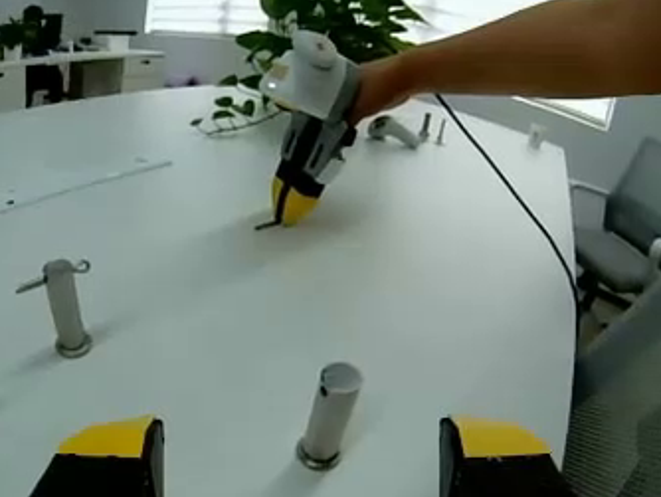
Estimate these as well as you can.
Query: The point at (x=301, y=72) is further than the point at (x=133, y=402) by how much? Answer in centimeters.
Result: 12.5
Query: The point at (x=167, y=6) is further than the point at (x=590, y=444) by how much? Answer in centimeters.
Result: 303.9
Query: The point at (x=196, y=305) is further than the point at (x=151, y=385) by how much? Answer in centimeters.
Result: 7.8
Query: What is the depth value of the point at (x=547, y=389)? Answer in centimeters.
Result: 28.4
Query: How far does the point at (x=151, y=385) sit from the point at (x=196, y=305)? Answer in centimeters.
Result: 8.8
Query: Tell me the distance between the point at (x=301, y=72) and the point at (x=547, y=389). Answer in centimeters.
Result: 33.1
